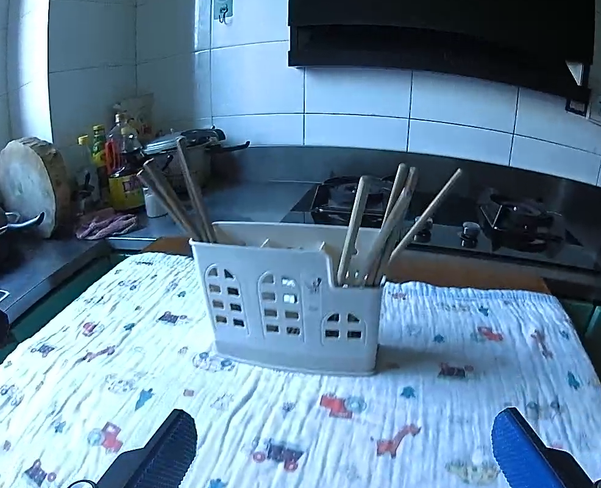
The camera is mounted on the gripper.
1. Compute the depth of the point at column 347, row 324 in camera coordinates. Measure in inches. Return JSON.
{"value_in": 14.2}
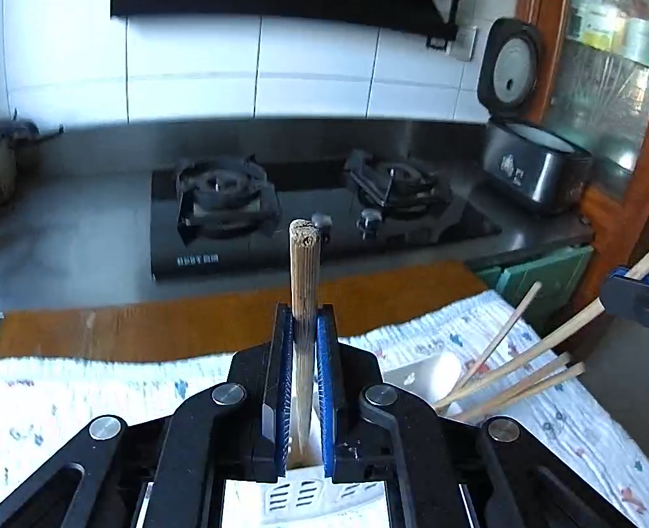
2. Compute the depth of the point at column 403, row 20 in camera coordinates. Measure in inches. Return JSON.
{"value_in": 35.2}
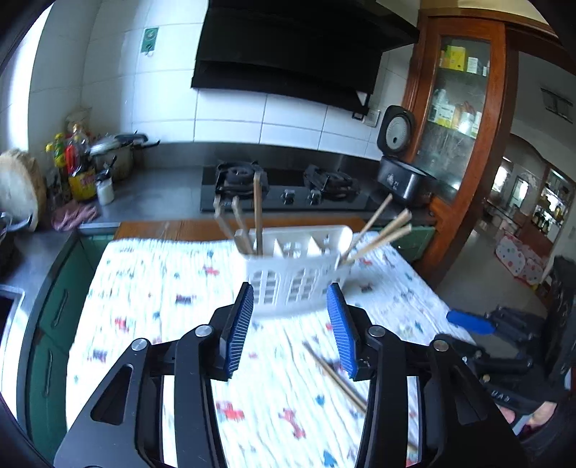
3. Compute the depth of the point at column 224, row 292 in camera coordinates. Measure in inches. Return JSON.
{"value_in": 15.5}
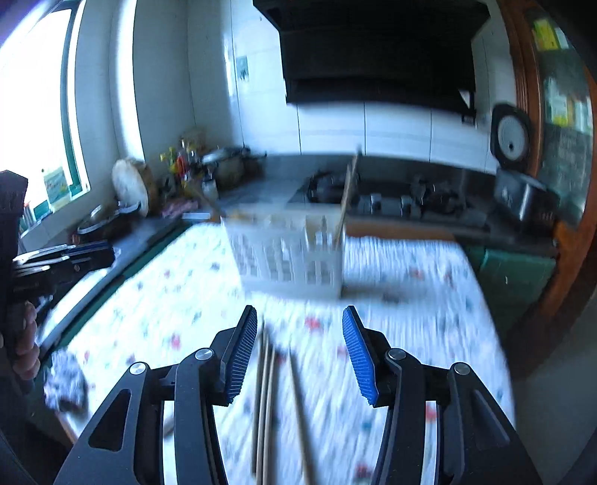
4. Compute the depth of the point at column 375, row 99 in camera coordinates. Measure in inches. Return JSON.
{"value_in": 32.0}
